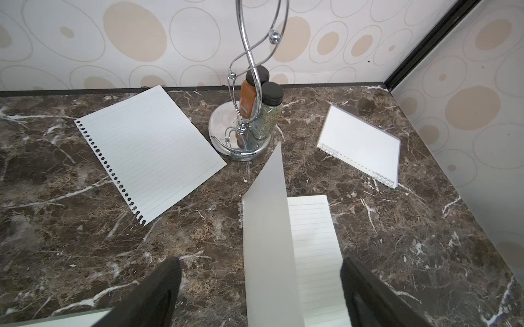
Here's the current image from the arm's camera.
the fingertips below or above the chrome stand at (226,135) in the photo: below
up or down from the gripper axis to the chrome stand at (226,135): down
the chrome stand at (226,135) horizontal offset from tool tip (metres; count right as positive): -0.07
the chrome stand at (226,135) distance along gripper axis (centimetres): 31
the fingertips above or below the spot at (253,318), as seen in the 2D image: above
